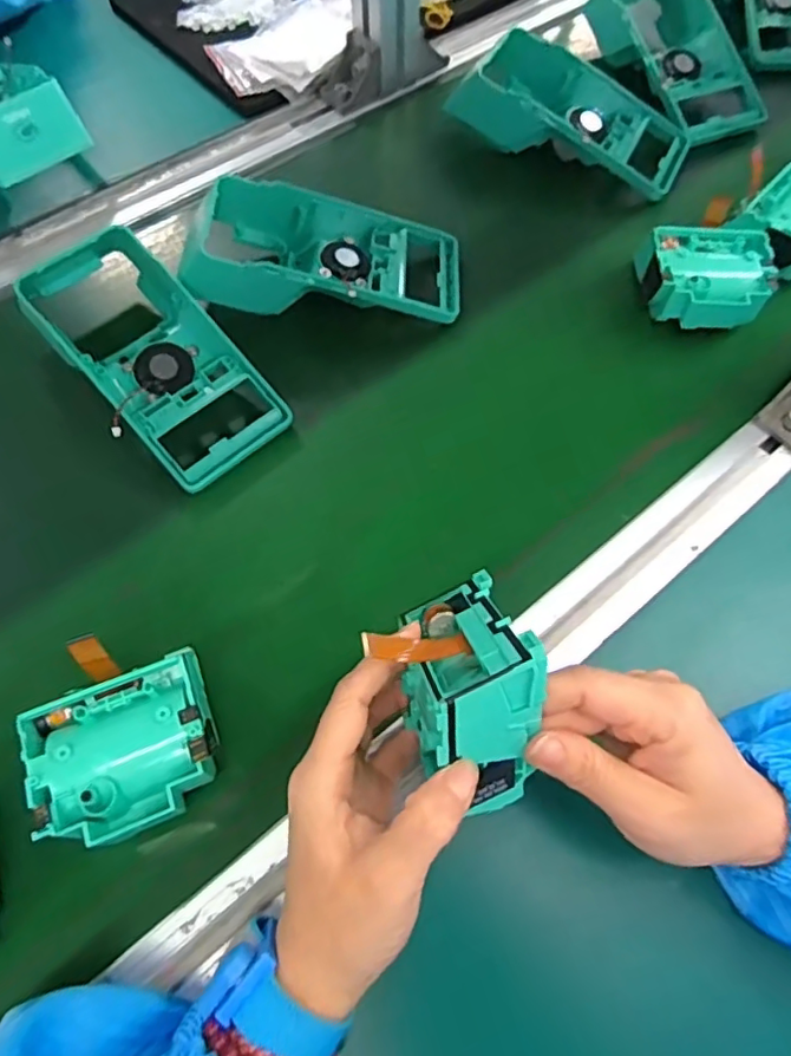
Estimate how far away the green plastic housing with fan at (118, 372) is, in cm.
40.9
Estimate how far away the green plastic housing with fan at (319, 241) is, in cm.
44.3
